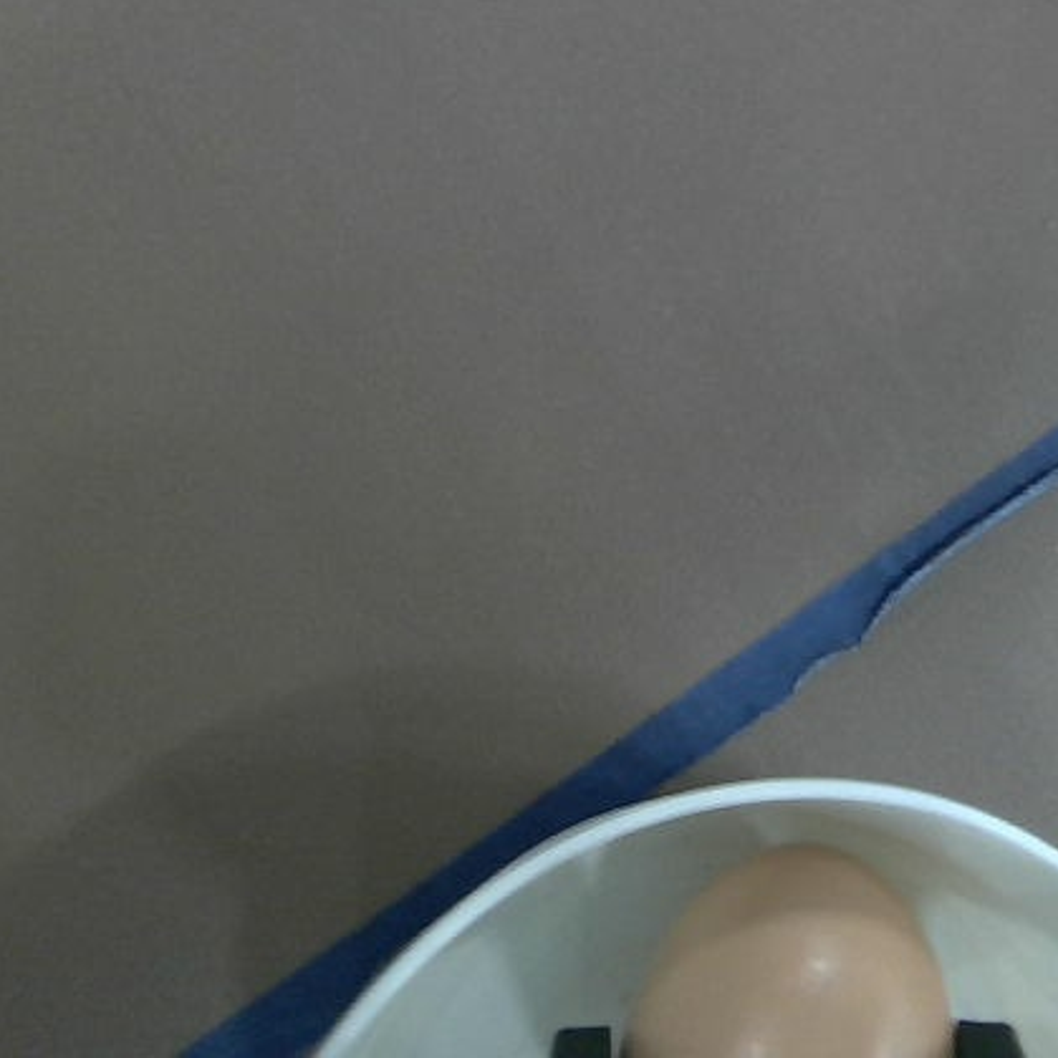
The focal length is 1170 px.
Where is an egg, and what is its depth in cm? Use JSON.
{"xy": [799, 958], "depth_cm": 15.2}
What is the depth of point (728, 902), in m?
0.160
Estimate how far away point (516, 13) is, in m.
0.177
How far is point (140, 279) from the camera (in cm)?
16.3
